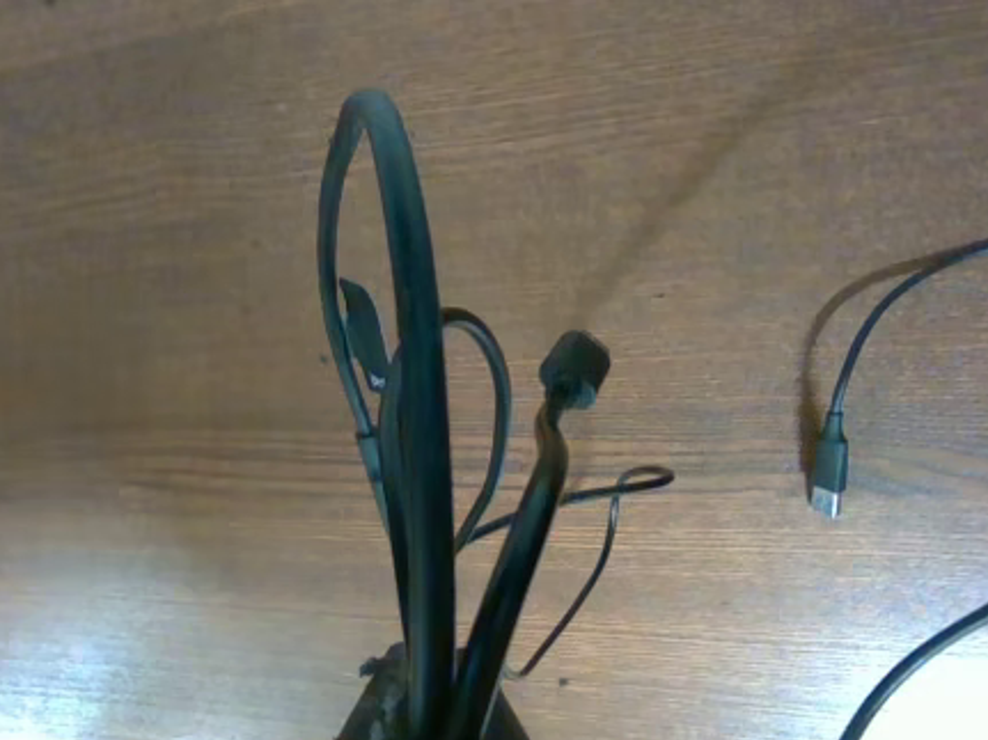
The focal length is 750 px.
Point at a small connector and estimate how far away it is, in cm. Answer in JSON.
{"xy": [828, 468], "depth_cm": 34.3}
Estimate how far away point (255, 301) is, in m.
0.425
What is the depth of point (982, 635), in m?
0.333
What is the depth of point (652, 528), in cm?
37.1
